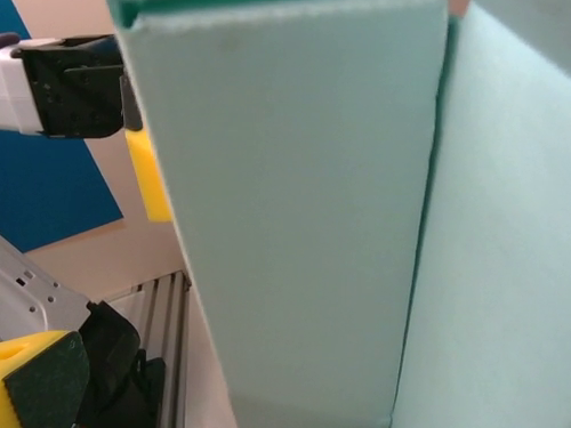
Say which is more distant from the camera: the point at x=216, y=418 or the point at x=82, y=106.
Of the point at x=216, y=418 and the point at x=82, y=106, the one sitting further away is the point at x=216, y=418.
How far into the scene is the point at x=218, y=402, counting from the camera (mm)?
From the viewpoint of this photo, the point at x=218, y=402 is 500 mm away.
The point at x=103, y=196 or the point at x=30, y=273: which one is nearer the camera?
Comparing the point at x=103, y=196 and the point at x=30, y=273, the smaller distance from the camera belongs to the point at x=30, y=273.
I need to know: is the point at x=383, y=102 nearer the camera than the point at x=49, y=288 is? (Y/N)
Y
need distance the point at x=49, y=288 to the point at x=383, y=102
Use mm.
Measured in 3D, the distance from the point at x=49, y=288 to the point at x=383, y=102 is 438 mm.
